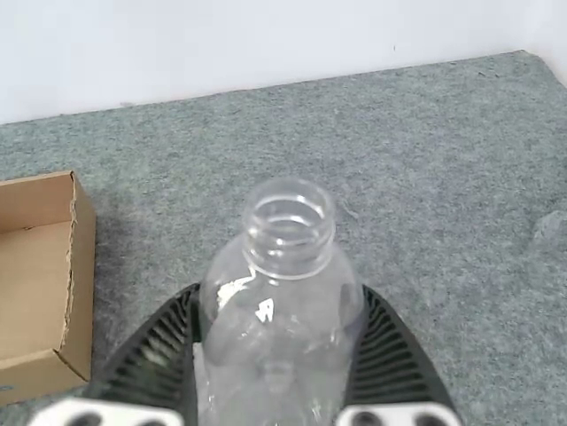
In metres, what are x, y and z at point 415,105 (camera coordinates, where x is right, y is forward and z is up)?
(0.172, 0.513, 0.136)

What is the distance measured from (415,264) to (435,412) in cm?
31.3

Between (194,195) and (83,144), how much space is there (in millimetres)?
175

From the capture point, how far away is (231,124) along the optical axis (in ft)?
1.652

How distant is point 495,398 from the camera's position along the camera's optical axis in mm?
300

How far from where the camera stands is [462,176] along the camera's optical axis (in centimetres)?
44.4

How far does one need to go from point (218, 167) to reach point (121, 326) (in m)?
0.196

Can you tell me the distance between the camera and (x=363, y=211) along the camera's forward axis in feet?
1.382

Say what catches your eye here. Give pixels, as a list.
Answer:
- clear bottle (283, 266)

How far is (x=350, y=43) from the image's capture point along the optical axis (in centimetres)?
53.9

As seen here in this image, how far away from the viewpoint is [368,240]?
0.396 meters

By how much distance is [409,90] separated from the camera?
53.0 cm

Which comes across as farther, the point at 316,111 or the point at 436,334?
the point at 316,111

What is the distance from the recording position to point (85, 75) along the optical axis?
503 millimetres

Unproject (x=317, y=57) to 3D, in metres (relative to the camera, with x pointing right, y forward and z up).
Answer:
(0.051, 0.547, 0.210)

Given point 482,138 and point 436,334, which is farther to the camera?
point 482,138

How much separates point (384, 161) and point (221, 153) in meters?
0.188
